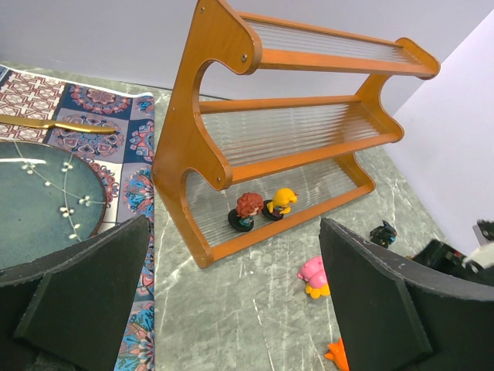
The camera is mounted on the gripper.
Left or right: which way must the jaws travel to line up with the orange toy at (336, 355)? right
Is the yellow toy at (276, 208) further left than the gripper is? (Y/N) N
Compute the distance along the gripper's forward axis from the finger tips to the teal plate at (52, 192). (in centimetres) 17.7
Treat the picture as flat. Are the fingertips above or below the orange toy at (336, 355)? above
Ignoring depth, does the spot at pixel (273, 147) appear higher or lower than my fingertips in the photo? higher
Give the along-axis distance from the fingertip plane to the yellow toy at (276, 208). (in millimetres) 228
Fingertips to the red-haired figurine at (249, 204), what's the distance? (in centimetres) 32.3
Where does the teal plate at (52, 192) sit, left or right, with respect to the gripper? left
